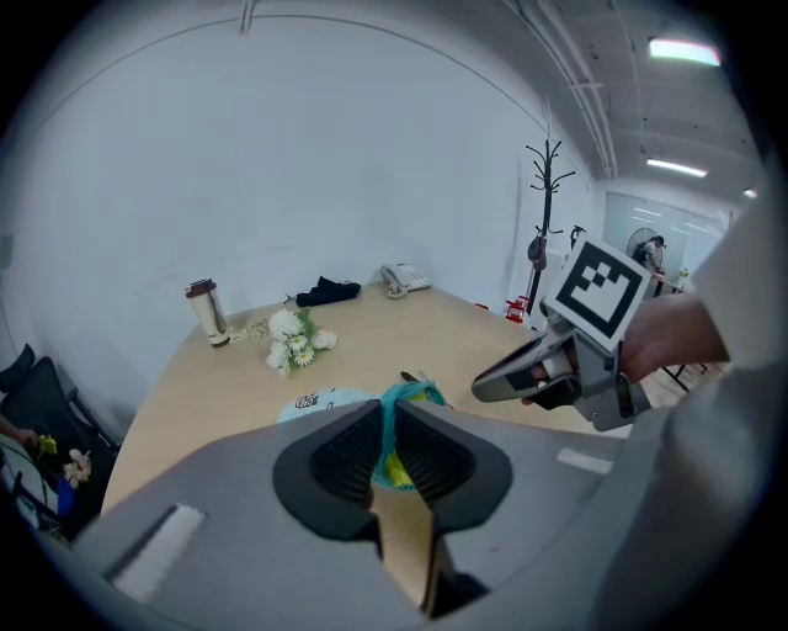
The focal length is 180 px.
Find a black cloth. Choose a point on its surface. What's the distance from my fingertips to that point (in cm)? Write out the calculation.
Where the fingertips would meet: at (403, 397), depth ≈ 11.0 cm
Black cloth: at (326, 292), depth ≈ 70.8 cm
Forward = object depth - fingertip depth = 70.8 - 11.0 = 59.8 cm
Right of the fingertips ≈ -26.0 cm
Down from the fingertips ≈ -13.2 cm
Straight-line distance = sqrt(forward^2 + right^2 + down^2) = sqrt(59.8^2 + (-26.0)^2 + (-13.2)^2) = 66.5 cm
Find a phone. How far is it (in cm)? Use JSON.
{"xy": [403, 279], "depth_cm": 74.8}
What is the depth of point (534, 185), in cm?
122.4
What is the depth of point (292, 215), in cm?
61.3
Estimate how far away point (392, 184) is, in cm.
74.1
